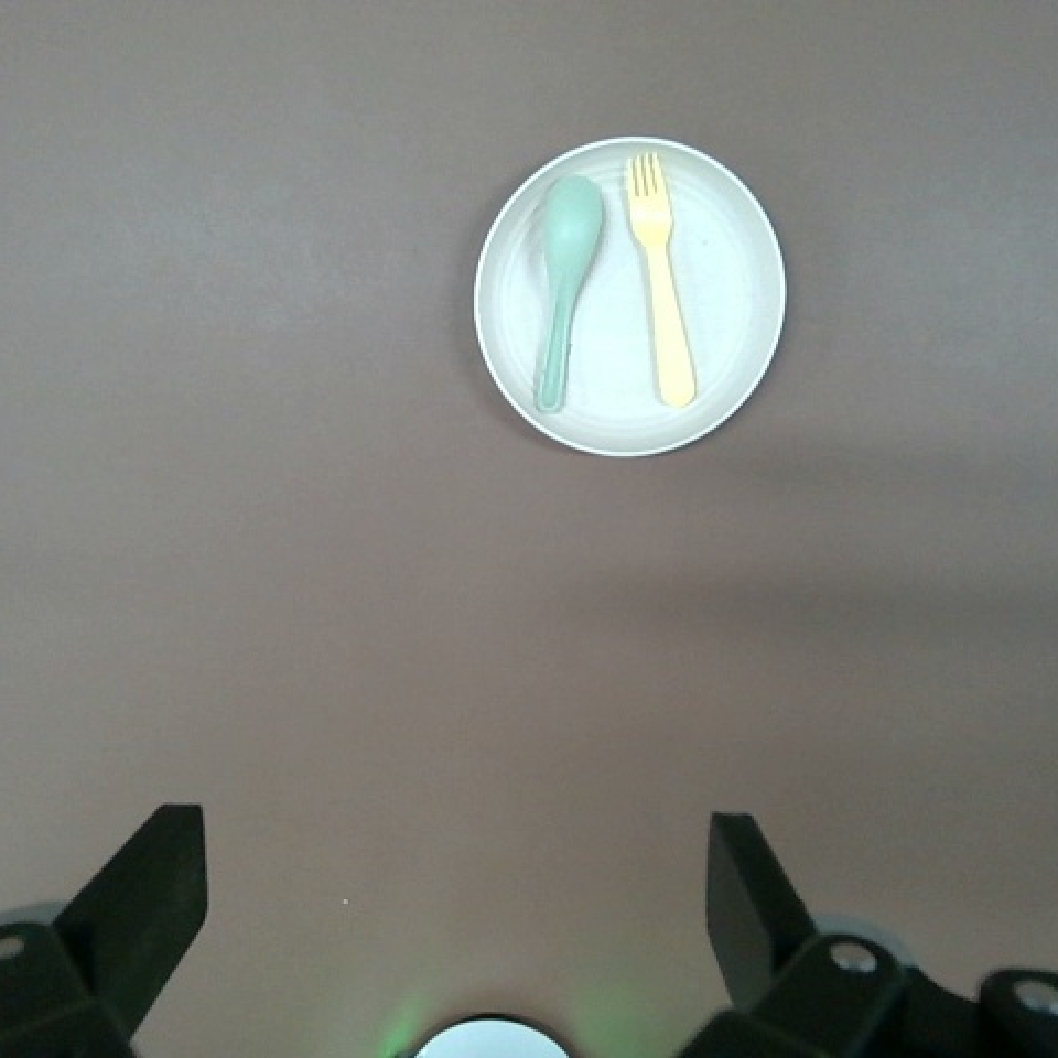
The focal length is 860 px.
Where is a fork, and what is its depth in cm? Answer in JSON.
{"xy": [649, 203], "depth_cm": 54.9}
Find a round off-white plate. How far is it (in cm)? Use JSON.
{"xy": [728, 263], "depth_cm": 56.2}
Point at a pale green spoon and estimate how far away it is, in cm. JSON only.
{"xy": [576, 199], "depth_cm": 53.9}
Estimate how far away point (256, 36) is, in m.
0.543
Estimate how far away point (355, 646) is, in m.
0.632
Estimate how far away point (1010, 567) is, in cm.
60.2
